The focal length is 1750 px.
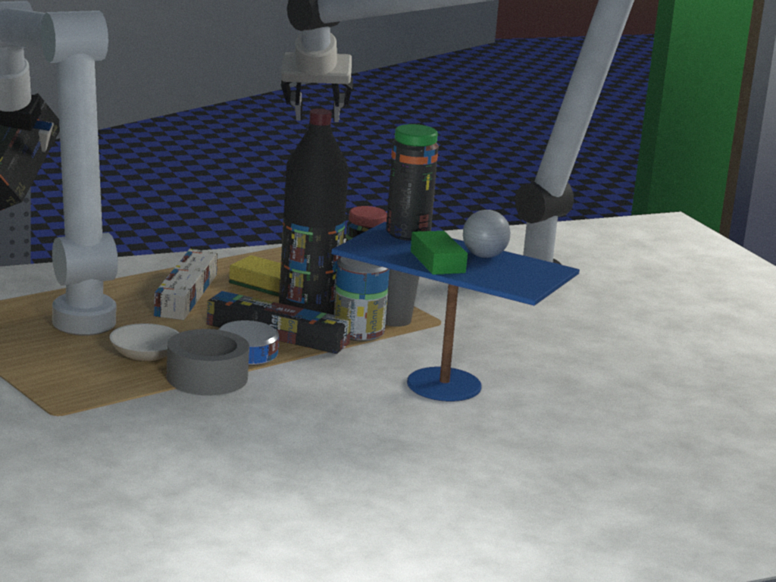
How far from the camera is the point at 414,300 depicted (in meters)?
2.539

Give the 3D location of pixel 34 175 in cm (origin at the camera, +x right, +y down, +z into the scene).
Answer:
(-54.2, -17.7, 267.8)

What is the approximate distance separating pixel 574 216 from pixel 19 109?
10.030 ft

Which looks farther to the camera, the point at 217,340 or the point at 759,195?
the point at 759,195

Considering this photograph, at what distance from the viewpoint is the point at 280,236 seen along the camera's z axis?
5077 mm

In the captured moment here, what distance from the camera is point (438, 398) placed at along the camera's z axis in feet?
7.585

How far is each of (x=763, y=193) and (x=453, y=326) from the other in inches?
64.78

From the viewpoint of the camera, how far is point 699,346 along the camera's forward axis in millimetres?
2560

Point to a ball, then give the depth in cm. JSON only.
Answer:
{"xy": [486, 233], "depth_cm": 226.8}

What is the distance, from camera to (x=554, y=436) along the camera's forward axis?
223.9 cm

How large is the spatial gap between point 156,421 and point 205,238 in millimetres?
2852

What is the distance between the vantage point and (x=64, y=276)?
7.857 ft

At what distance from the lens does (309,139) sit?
2.430 m

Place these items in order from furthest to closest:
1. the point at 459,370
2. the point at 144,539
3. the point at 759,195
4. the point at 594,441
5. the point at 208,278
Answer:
the point at 759,195 > the point at 208,278 > the point at 459,370 > the point at 594,441 > the point at 144,539

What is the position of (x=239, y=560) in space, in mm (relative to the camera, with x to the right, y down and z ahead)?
(-161, 291, 1889)

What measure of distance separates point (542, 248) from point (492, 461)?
62.9 cm

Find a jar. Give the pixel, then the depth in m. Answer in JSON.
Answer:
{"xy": [411, 180], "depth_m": 2.311}

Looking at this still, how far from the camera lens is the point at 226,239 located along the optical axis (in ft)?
16.488

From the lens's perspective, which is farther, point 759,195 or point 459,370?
point 759,195
